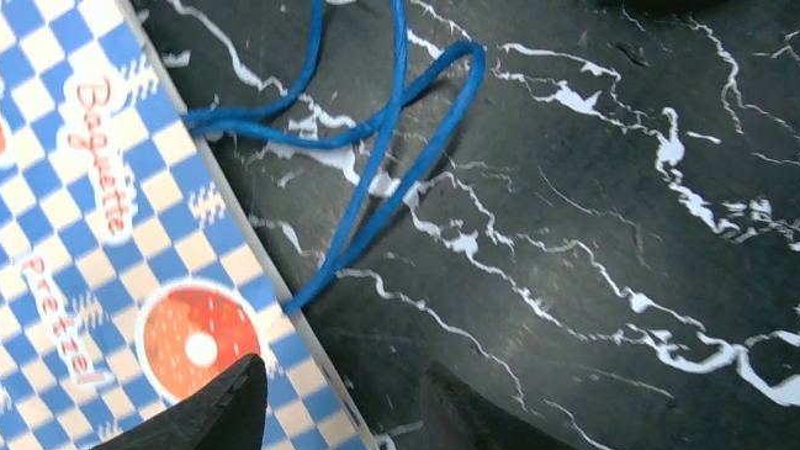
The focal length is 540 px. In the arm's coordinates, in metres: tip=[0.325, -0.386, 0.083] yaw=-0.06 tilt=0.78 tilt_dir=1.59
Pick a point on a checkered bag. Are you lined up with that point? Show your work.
Checkered bag: at (42, 243)
Going straight down, the gripper lands at: (355, 329)
Offset right in the picture ≈ -0.111 m
Offset up in the picture ≈ 0.034 m
Picture right, in the arm's axes = (cos(yaw), sin(yaw)) = (cos(-0.06), sin(-0.06)) = (0.998, -0.060)
Picture up, in the arm's axes = (-sin(yaw), cos(yaw)) = (0.060, 0.998)
Move = offset right · picture right + offset up · picture up = -0.111 · (0.998, -0.060) + 0.034 · (0.060, 0.998) = (-0.109, 0.041) m
New position = tip + move = (0.325, -0.386) + (-0.109, 0.041) = (0.216, -0.345) m
Distance to move = √((-0.109)² + 0.041²) = 0.116 m
Lined up (within 0.02 m)? 0.116 ≥ 0.02, so no
